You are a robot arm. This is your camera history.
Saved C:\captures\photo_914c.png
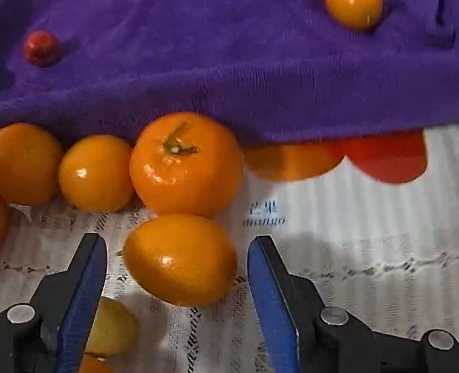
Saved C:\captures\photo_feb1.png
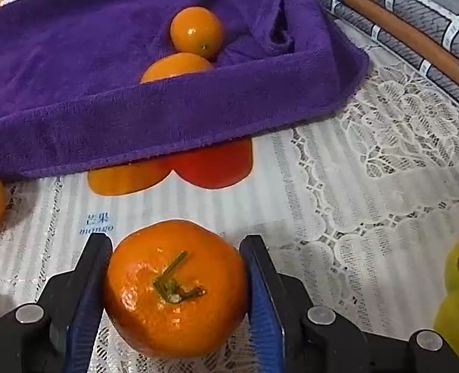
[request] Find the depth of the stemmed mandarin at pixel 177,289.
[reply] Approximately 3.8 inches
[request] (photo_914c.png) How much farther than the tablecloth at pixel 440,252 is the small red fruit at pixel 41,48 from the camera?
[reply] Approximately 3.1 inches
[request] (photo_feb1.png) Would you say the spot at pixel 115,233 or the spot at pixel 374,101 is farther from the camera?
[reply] The spot at pixel 374,101
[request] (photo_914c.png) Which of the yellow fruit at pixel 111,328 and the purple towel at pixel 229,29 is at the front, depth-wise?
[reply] The yellow fruit
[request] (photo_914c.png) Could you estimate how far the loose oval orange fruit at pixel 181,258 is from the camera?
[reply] Approximately 4.4 inches
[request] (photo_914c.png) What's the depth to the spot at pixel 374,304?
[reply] Approximately 4.8 inches
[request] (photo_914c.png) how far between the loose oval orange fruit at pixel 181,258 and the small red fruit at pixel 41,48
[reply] Approximately 7.1 inches
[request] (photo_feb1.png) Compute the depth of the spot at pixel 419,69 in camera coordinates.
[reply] Approximately 7.3 inches
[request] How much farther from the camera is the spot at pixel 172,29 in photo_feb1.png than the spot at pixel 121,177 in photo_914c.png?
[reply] 2.6 inches
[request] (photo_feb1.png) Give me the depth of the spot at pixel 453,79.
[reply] Approximately 6.5 inches
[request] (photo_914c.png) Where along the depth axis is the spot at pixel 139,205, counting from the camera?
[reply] Approximately 6.3 inches
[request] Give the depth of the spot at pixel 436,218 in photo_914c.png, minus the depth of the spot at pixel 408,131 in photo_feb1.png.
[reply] -1.4 inches
